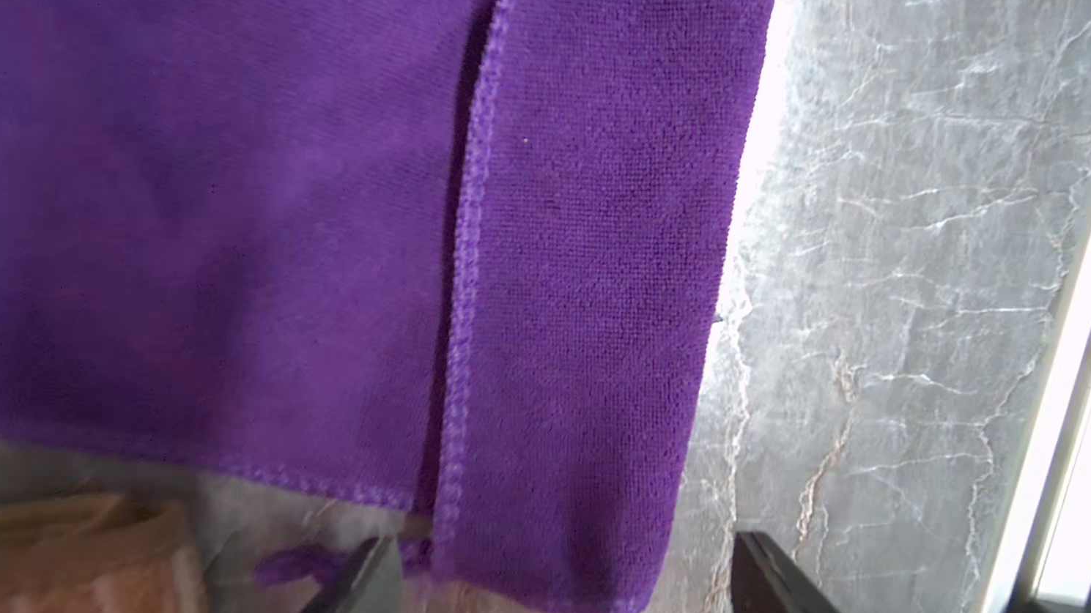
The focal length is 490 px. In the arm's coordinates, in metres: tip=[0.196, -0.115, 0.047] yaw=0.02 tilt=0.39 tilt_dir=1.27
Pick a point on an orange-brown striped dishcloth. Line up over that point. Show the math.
Orange-brown striped dishcloth: pixel (40, 610)
Spot straight below the gripper: (551, 476)
Gap right in the image: about -0.107 m
Gap up in the image: about -0.013 m
Image right, in the arm's axes = (cos(yaw), sin(yaw)) = (cos(0.02), sin(0.02)) = (1.000, 0.020)
Image up, in the arm's axes = (-sin(yaw), cos(yaw)) = (-0.020, 1.000)
Move = gap right * image right + gap up * image up = -0.107 * (1.000, 0.020) + (-0.013) * (-0.020, 1.000) = (-0.107, -0.015) m
Goal = tip + move = (0.196, -0.115) + (-0.107, -0.015) = (0.089, -0.130) m
Distance to move = sqrt((-0.107)^2 + (-0.015)^2) = 0.108 m
Lined up before moving (within 0.02 m)? 0.108 >= 0.02, so no
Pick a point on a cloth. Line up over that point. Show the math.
Cloth: pixel (309, 116)
Spot straight below the gripper: (551, 476)
Gap right in the image: about -0.054 m
Gap up in the image: about 0.085 m
Image right, in the arm's axes = (cos(yaw), sin(yaw)) = (cos(0.02), sin(0.02)) = (1.000, 0.020)
Image up, in the arm's axes = (-sin(yaw), cos(yaw)) = (-0.020, 1.000)
Move = gap right * image right + gap up * image up = -0.054 * (1.000, 0.020) + 0.085 * (-0.020, 1.000) = (-0.056, 0.084) m
Goal = tip + move = (0.196, -0.115) + (-0.056, 0.084) = (0.140, -0.031) m
Distance to move = sqrt((-0.056)^2 + 0.084^2) = 0.101 m
Lined up before moving (within 0.02 m)? 0.101 >= 0.02, so no
